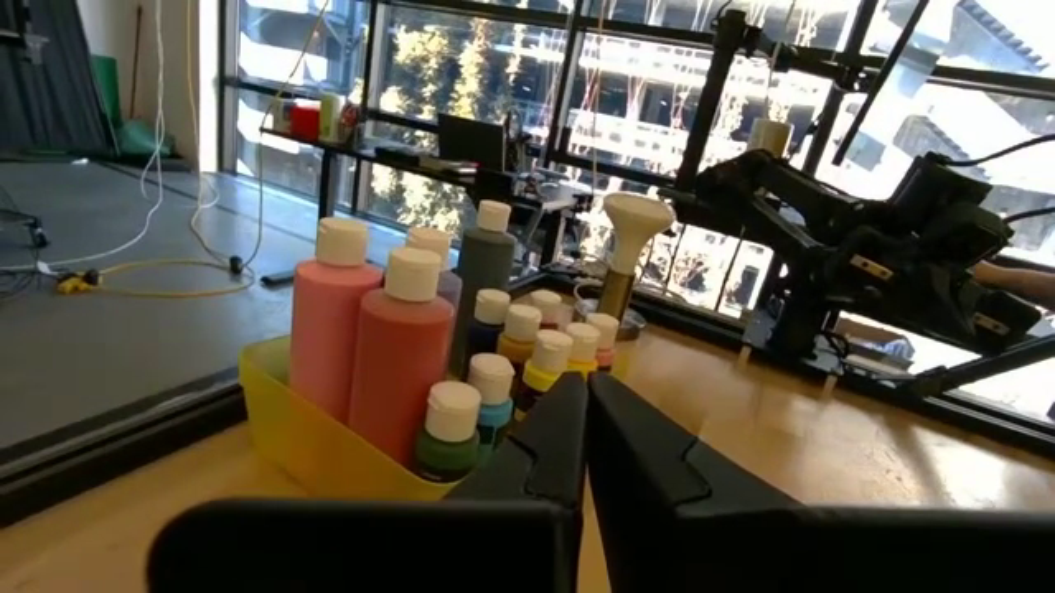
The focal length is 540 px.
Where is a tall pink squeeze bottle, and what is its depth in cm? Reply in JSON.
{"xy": [335, 279], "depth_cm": 29.6}
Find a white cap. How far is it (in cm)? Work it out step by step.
Position in the image: (452, 414)
Edge pixels: (446, 440), (458, 382)
Size in the image = √((458 - 446)² + (440 - 382)²) = 59 px
Physical size ≈ 3.1 cm
Depth = focal length · physical size / size in the image = 540 · 3.1 / 59 = 28.4 cm
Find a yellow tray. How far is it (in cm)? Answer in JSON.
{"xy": [342, 470], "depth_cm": 30.3}
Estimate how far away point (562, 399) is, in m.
0.091
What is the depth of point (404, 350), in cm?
28.4
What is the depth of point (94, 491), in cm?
29.6
